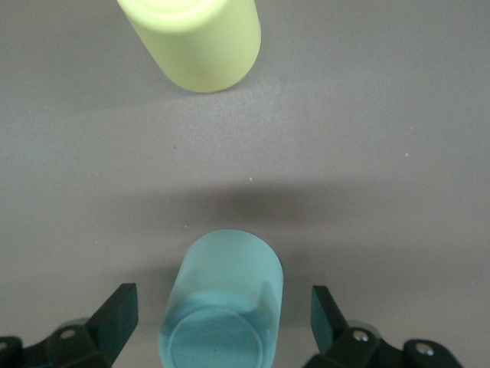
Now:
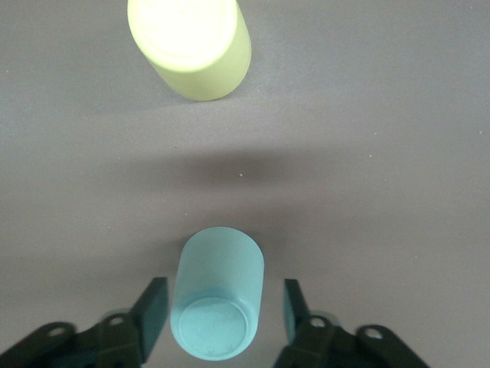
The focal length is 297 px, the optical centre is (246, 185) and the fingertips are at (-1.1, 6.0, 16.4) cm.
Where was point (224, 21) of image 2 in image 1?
out of view
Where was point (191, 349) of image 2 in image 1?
out of view
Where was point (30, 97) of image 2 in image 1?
[15, 96]
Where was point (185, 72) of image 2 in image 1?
[174, 32]
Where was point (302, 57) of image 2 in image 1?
[321, 40]
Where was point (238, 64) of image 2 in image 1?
[245, 40]
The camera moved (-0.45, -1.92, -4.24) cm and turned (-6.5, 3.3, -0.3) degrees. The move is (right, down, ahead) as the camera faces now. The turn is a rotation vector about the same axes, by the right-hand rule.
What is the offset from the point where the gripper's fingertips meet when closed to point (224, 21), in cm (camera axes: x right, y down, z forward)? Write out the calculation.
Same point in image 1: out of view, so can't triangulate
Estimated depth ≈ 15.0 cm
Right of the camera = (x − centre x) × depth / focal length = (224 − 246) × 15.0 / 297 = -1.1 cm
Down from the camera = (y − centre y) × depth / focal length = (21 − 185) × 15.0 / 297 = -8.3 cm
Offset = (right, down, depth) − fingertips = (-1.1, -8.3, 15.0) − (-1.1, 6.0, 16.4) = (0.0, -14.3, -1.4) cm
Between the fingers? no
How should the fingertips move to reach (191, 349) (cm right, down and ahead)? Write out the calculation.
Same point in image 1: out of view, so can't triangulate
Estimated depth ≈ 17.8 cm
Right of the camera = (x − centre x) × depth / focal length = (191 − 246) × 17.8 / 297 = -3.3 cm
Down from the camera = (y − centre y) × depth / focal length = (349 − 185) × 17.8 / 297 = 9.8 cm
Offset = (right, down, depth) − fingertips = (-3.3, 9.8, 17.8) − (-1.1, 6.0, 16.4) = (-2.2, 3.8, 1.4) cm
Between the fingers? no
